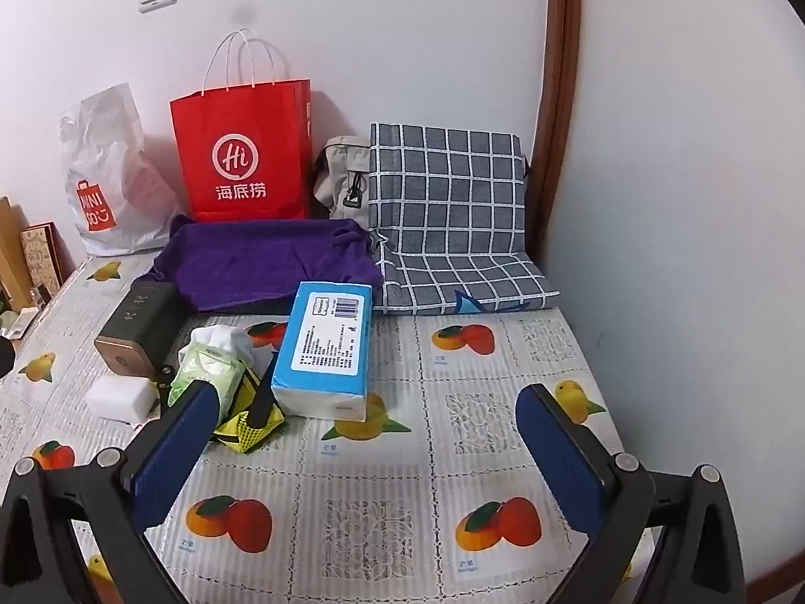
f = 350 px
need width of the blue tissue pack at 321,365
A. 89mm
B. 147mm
A.
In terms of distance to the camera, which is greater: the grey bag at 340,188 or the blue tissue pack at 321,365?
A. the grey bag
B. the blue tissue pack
A.
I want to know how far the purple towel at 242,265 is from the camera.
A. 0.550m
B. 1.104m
A.
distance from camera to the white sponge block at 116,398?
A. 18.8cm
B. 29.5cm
B.
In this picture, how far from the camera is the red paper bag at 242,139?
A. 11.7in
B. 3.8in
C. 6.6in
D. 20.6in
D.
